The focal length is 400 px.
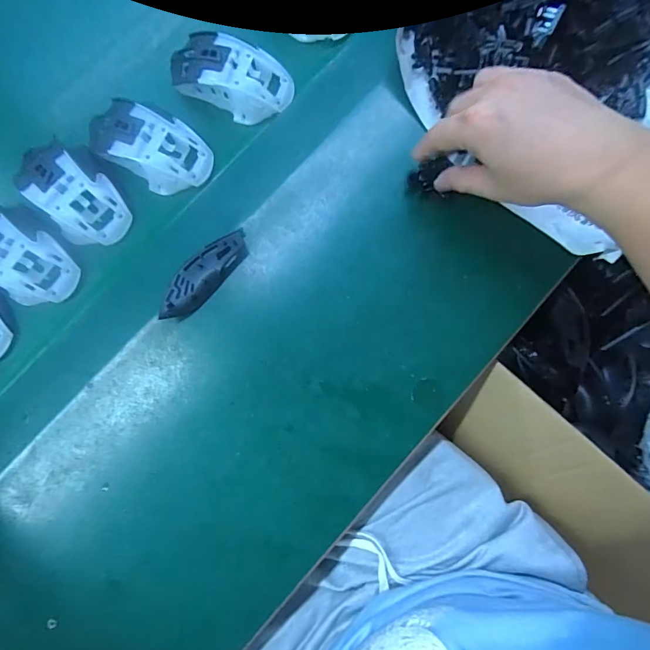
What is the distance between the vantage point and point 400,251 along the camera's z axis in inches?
14.54

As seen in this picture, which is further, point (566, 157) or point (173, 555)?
point (173, 555)

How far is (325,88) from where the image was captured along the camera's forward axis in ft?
1.284

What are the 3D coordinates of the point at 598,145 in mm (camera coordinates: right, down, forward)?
(167, -109, 242)

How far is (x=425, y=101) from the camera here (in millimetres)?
379

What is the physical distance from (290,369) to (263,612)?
0.201m

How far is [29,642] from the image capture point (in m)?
0.331

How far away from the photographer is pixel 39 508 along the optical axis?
337 millimetres

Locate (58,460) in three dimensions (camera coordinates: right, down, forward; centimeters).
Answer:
(-22.8, 11.6, 34.0)

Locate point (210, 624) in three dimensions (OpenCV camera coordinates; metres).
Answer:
(-0.096, 0.251, 0.333)

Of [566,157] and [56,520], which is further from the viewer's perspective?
[56,520]

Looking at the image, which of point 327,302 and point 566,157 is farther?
point 327,302

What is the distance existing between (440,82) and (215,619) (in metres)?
0.517

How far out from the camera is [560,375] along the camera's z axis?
430mm

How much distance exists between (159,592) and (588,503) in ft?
1.360

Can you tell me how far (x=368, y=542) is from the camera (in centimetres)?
38.7

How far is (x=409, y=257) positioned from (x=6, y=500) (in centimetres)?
40.9

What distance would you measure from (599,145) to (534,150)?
35 mm

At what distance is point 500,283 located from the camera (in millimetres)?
367

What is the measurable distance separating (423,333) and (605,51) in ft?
0.984

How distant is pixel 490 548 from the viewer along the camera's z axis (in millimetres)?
378
